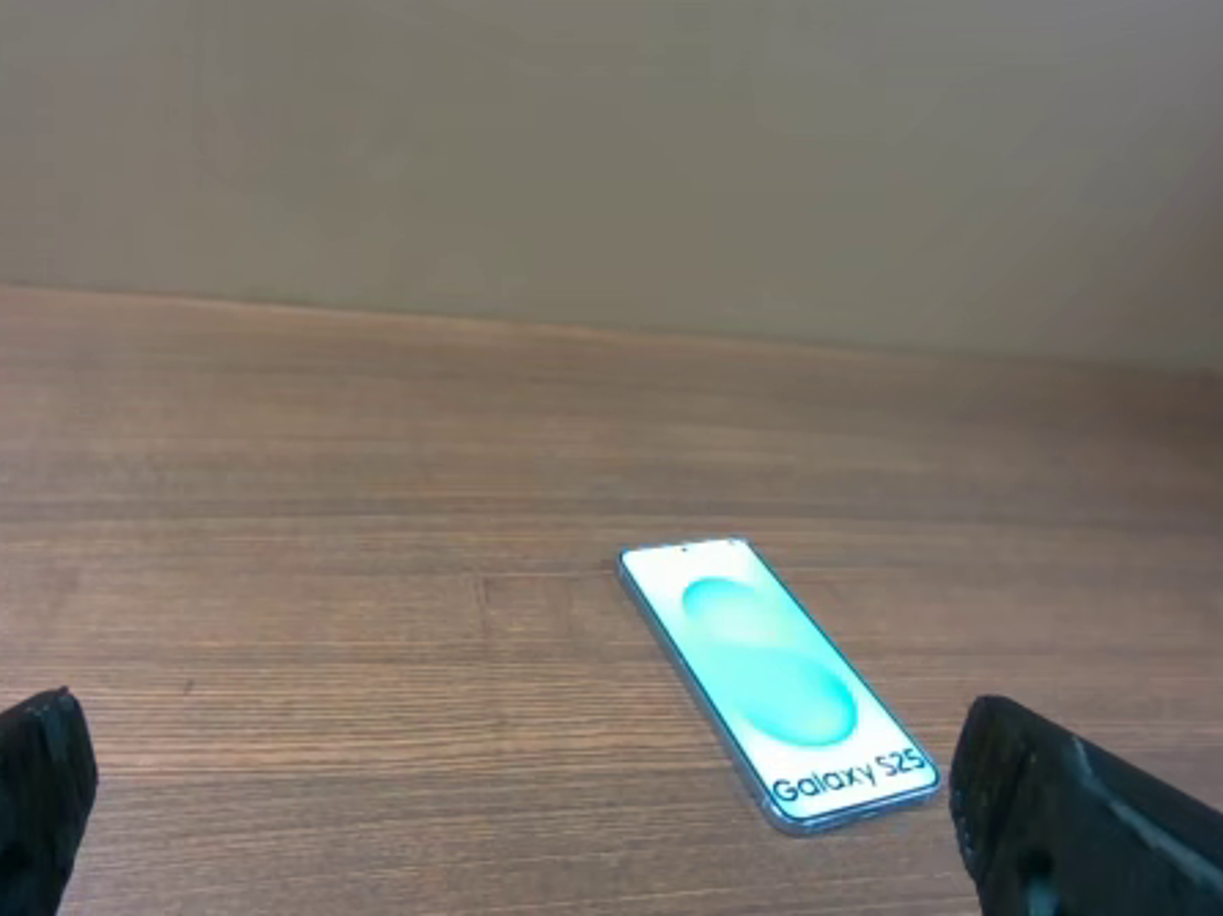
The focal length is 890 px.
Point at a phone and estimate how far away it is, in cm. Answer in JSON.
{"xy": [837, 766], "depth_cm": 31.6}
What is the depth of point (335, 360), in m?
0.538
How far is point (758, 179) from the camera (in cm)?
61.1
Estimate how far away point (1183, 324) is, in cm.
74.3
